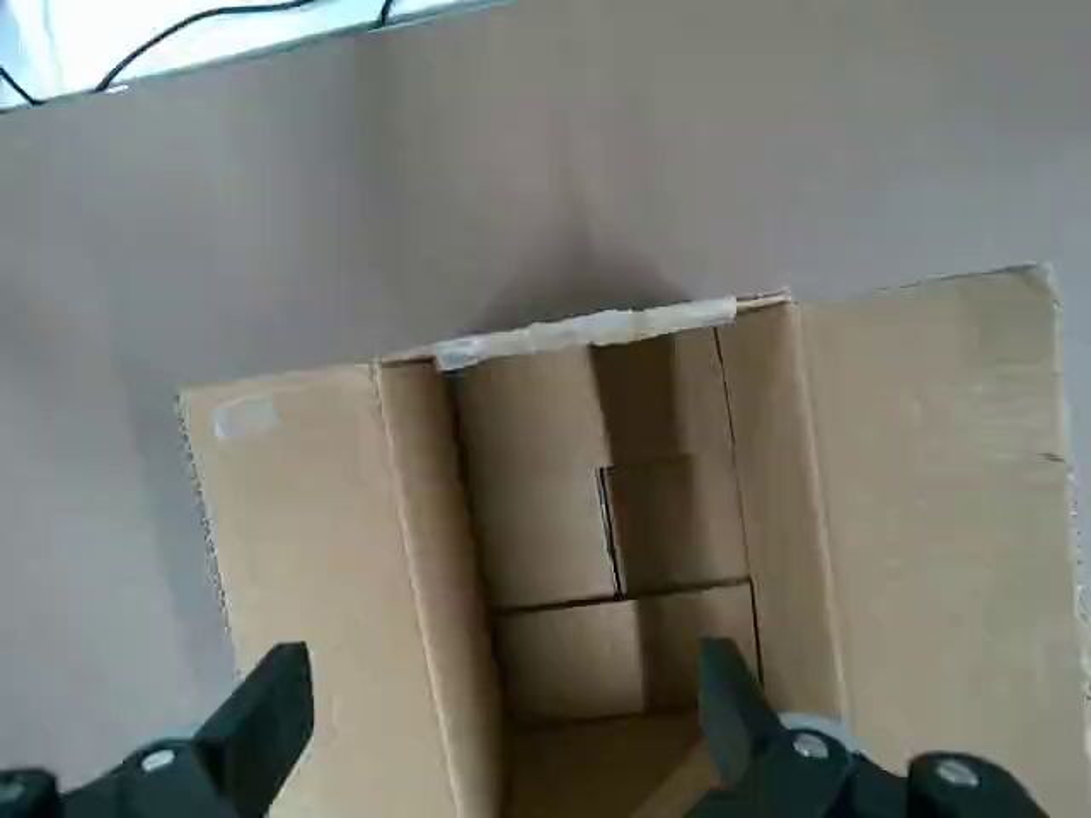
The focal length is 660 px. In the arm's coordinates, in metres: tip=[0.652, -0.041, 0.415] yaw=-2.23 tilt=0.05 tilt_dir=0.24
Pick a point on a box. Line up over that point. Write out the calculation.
Box: pixel (502, 529)
Going straight down, the gripper lands at: (557, 435)
Offset right in the picture ≈ -0.049 m
Offset up in the picture ≈ -0.082 m
Picture right, in the arm's axes = (cos(yaw), sin(yaw)) = (cos(-2.23), sin(-2.23)) = (-0.612, -0.790)
Picture up, in the arm's axes = (-sin(yaw), cos(yaw)) = (0.790, -0.612)
Move = offset right · picture right + offset up · picture up = -0.049 · (-0.612, -0.790) + (-0.082) · (0.790, -0.612) = (-0.035, 0.089) m
New position = tip + move = (0.652, -0.041) + (-0.035, 0.089) = (0.617, 0.048) m
Distance to move = √((-0.035)² + 0.089²) = 0.096 m
Already lined up (within 0.02 m)? 0.096 ≥ 0.02, so no
